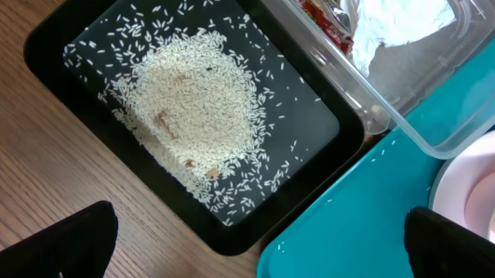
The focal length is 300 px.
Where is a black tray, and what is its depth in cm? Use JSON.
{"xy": [78, 14], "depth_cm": 27.4}
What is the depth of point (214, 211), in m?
0.32
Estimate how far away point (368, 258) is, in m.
0.34
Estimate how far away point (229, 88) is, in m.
0.31
